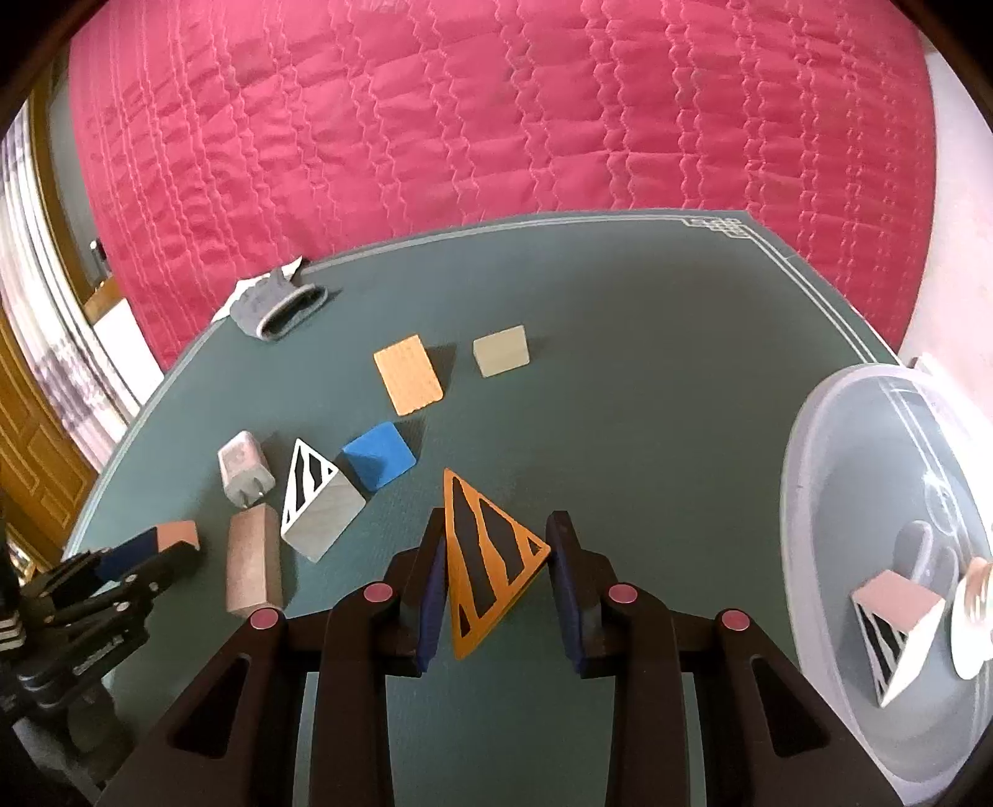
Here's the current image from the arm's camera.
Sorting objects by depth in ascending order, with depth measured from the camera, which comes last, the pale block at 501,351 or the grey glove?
The grey glove
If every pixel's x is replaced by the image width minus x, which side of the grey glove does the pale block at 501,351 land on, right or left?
Left
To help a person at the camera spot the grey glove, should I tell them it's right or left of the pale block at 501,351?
Left
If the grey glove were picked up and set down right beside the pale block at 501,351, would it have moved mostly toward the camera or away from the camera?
Toward the camera
